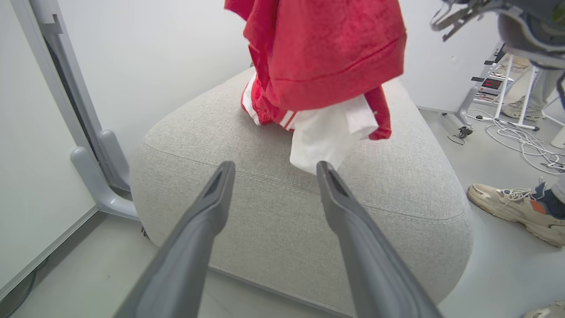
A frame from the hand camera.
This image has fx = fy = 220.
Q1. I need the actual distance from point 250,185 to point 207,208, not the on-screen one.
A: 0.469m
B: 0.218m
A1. B: 0.218m

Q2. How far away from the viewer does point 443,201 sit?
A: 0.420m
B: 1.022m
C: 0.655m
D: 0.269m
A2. D: 0.269m

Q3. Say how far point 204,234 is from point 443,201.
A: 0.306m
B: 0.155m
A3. A: 0.306m

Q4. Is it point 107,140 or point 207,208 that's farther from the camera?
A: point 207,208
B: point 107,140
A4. B: point 107,140

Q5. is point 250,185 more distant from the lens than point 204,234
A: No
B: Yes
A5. B: Yes

